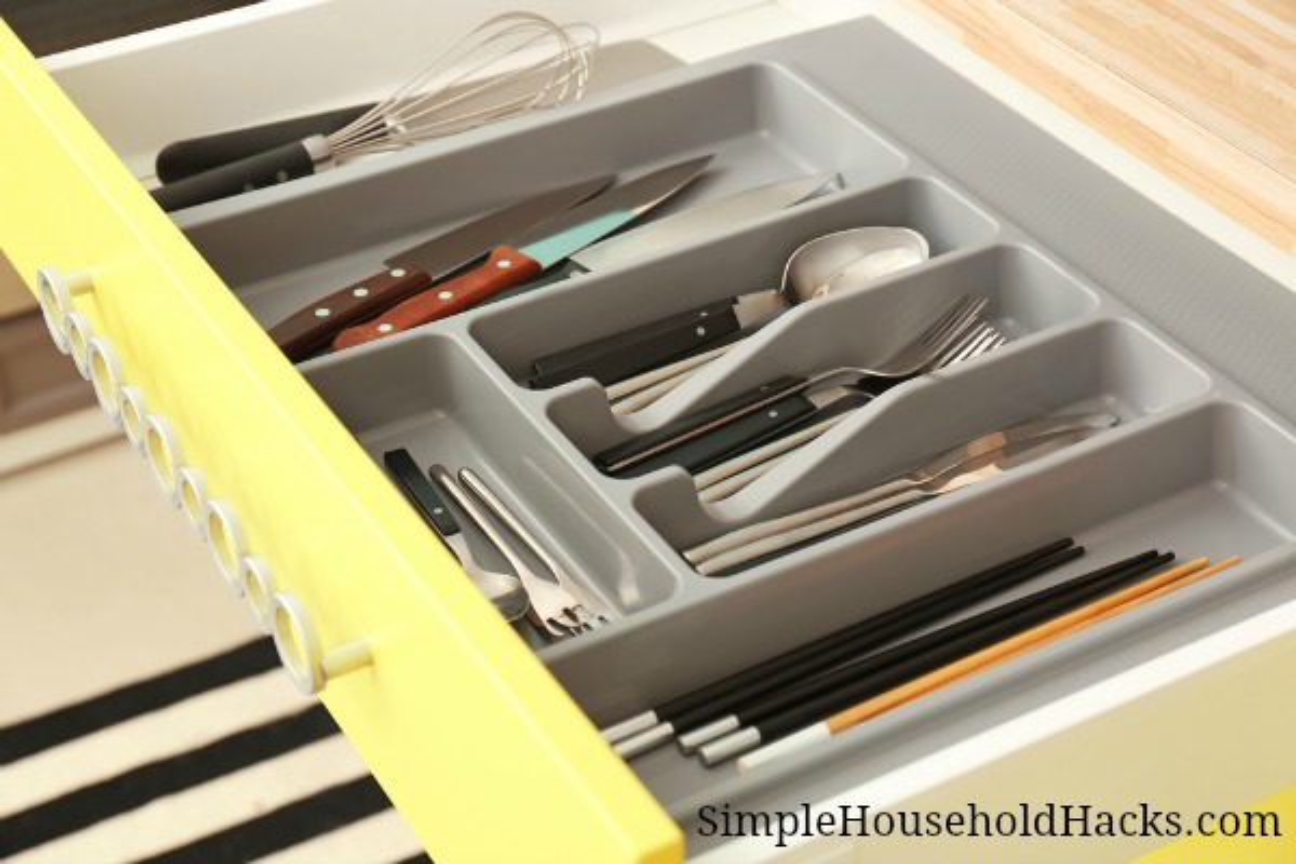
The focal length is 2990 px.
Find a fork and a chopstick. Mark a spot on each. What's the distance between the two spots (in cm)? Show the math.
Fork: pixel (776, 405), depth ~ 126.0 cm
Chopstick: pixel (988, 657), depth ~ 111.1 cm
Difference across the image ~ 12.0 cm
Depth difference = 126.0 - 111.1 = 14.9 cm
Straight-line distance = sqrt(difference across the image**2 + depth difference**2) = sqrt(12.0**2 + 14.9**2) = 19.1 cm
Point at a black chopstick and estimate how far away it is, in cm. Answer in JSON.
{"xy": [832, 646], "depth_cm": 113.5}
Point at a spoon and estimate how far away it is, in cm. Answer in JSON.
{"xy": [733, 314], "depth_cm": 131.1}
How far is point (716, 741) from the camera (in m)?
1.096
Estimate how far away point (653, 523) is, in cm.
117.9
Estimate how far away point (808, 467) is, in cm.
120.1
